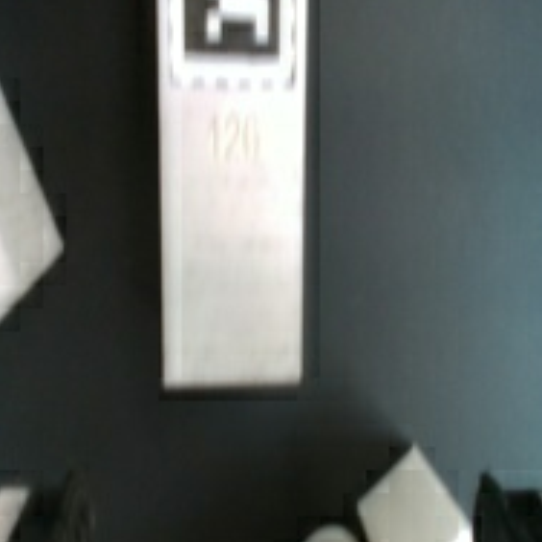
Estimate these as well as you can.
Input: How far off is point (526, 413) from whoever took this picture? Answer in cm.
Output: 14.6 centimetres or so.
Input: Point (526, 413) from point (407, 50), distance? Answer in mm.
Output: Somewhere around 75 millimetres.
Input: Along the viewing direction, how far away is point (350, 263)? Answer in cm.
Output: It's about 13.5 centimetres away.
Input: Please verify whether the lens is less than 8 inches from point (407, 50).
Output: Yes.
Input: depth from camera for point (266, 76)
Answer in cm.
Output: Depth: 9.7 centimetres.
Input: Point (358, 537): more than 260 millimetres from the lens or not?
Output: No.
